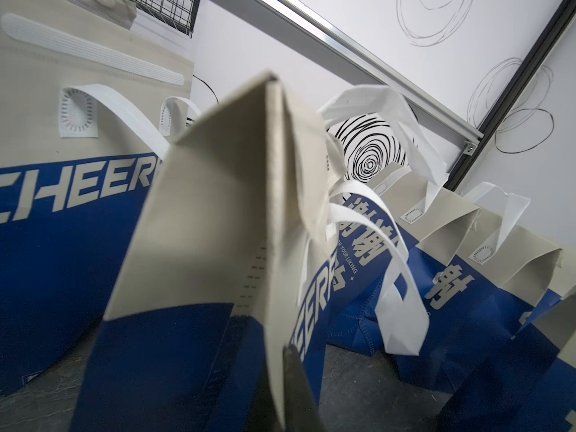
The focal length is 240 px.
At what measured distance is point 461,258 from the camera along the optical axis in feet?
1.232

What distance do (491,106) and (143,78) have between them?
0.907m

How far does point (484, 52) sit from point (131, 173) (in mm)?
838

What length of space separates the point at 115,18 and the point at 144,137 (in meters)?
0.186

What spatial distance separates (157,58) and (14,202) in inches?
5.51

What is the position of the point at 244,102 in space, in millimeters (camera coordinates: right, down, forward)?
(-9, -22, 49)

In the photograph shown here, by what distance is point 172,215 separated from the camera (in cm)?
6.3

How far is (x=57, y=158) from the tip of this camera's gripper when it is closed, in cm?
17.3

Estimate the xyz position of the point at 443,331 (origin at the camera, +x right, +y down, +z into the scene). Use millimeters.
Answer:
(218, 152, 344)

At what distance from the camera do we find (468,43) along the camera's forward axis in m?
0.605

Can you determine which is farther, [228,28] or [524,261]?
[228,28]

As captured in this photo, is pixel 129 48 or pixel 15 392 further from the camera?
pixel 15 392

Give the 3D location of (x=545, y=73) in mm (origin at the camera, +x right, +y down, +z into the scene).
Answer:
(676, -351, 659)

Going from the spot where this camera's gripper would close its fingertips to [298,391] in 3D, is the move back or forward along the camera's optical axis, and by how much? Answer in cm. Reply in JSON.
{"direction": "back", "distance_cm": 2.7}

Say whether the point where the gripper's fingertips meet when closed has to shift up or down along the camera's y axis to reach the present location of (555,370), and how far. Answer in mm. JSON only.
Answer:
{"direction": "down", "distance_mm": 75}

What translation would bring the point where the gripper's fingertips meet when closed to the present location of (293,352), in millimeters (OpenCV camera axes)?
(5, -8, -13)

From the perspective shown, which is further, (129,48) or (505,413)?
(505,413)

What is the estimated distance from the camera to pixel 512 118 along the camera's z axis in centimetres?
70.4

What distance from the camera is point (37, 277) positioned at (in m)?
0.159

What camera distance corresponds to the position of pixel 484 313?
1.122 feet

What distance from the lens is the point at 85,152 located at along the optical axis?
163 mm

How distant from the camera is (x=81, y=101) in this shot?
0.492 ft

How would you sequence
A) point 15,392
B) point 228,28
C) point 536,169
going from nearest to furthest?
point 15,392, point 228,28, point 536,169

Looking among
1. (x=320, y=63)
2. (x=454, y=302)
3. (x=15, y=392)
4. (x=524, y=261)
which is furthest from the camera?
(x=320, y=63)

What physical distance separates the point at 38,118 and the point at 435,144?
84.1 centimetres

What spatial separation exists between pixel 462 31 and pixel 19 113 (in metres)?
0.804

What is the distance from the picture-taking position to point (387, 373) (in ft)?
1.250
